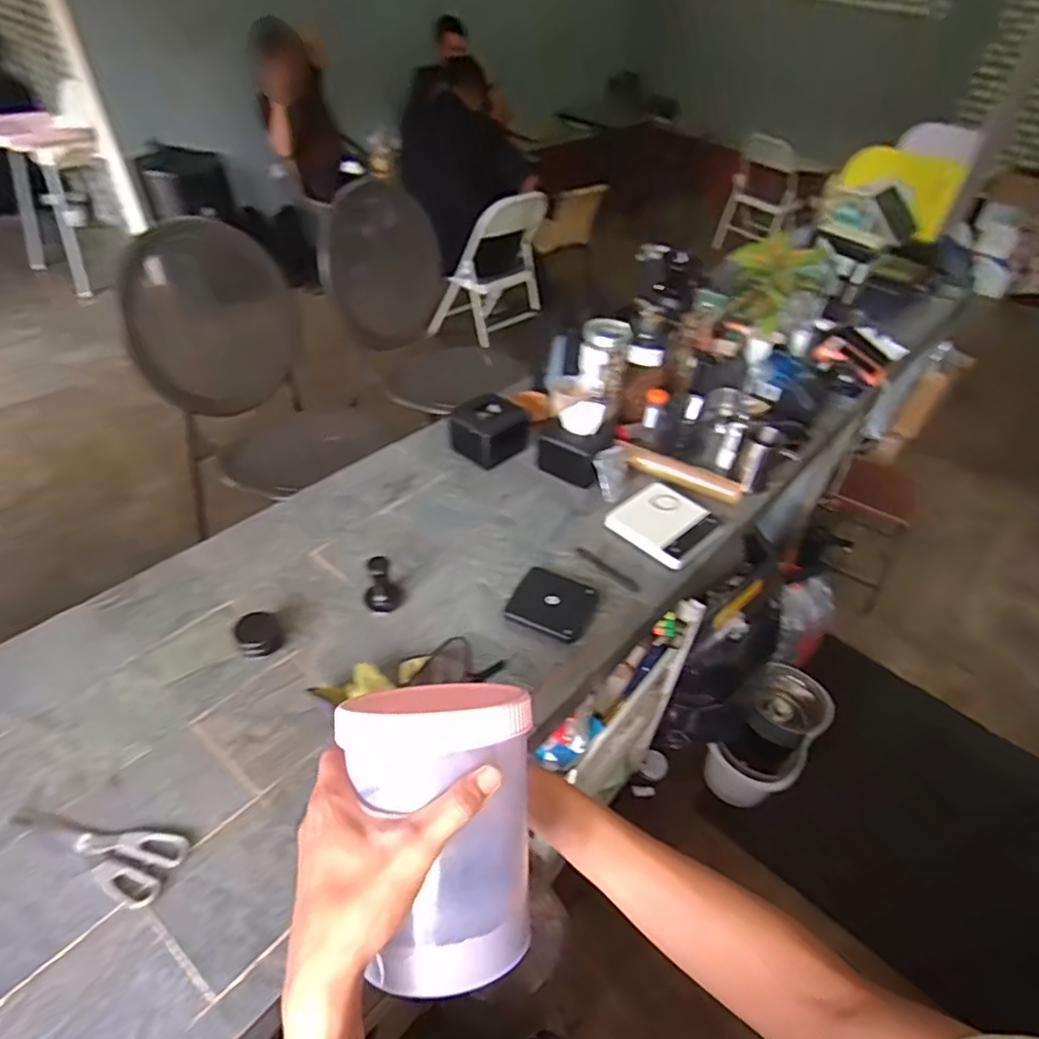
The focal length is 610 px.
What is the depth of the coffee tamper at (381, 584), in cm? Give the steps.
Opposite edges: (383, 555), (383, 613)
Real size across the line of sight ≈ 8.9 cm
Apparent size = 613 − 555 = 58 px
Depth = focal length × real size ÷ apparent size = 610 × 8.9 ÷ 58 = 93.6 cm
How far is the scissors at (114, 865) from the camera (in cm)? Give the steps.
Opposite edges: (12, 822), (193, 845)
Real size across the line of sight ≈ 20.6 cm
Apparent size = √((193 − 12)² + (845 − 822)²) = 182 px
Depth = focal length × real size ÷ apparent size = 610 × 20.6 ÷ 182 = 69.0 cm
